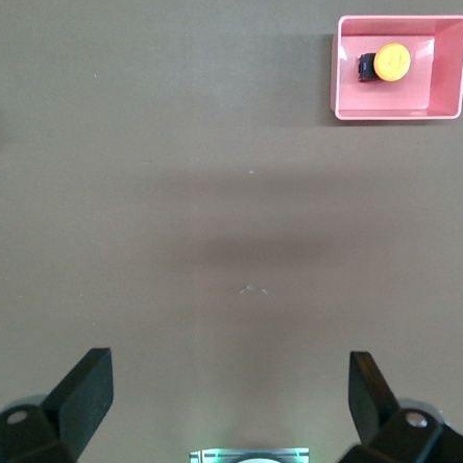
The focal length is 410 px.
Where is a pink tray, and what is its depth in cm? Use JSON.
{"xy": [429, 93], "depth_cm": 51.6}
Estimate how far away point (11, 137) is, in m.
0.521
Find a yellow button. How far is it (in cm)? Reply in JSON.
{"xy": [391, 58], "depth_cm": 43.0}
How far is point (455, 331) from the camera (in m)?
0.611
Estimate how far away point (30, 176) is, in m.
0.535
